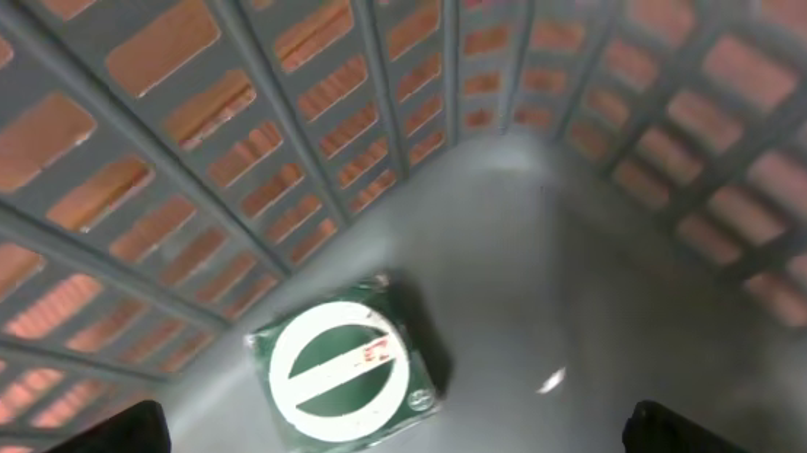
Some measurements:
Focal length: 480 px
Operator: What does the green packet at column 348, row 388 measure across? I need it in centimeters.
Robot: 6.5 centimeters
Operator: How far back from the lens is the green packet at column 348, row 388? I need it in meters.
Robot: 0.192 meters
